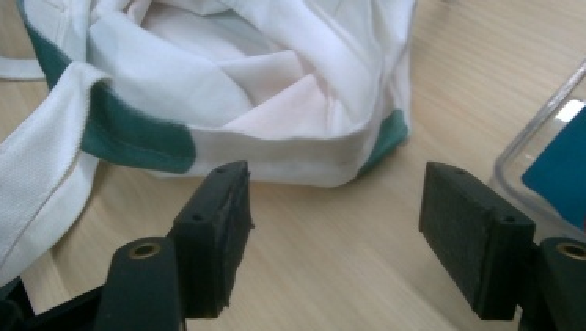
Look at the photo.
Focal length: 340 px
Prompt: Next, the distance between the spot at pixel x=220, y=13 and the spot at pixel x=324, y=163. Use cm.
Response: 21.9 centimetres

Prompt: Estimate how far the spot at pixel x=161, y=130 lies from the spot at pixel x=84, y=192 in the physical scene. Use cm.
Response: 11.2 centimetres

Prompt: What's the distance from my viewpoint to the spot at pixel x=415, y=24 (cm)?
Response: 28.0 centimetres

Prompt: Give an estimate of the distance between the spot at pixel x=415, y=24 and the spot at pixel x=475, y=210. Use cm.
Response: 24.9 centimetres

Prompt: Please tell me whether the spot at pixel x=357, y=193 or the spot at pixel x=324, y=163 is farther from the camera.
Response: the spot at pixel x=357, y=193

